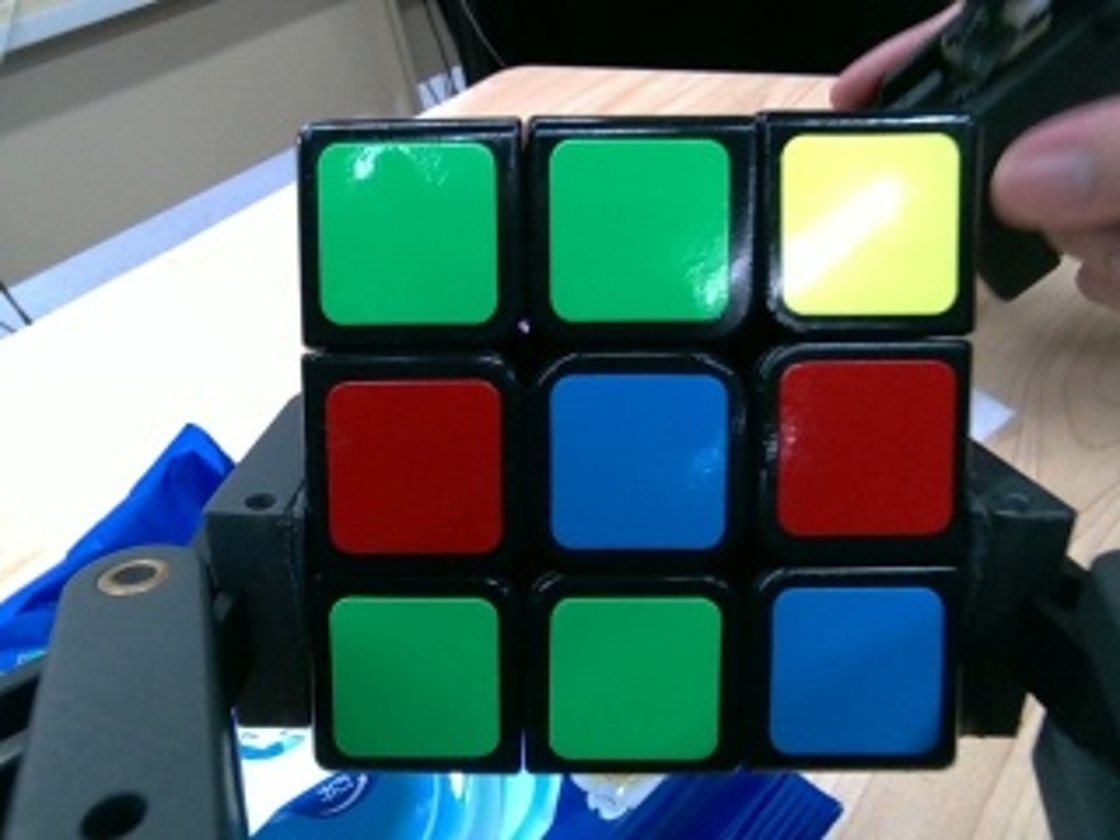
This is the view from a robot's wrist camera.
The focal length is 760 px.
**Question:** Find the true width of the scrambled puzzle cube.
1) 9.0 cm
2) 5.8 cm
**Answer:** 2

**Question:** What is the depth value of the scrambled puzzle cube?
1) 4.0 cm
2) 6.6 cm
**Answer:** 2

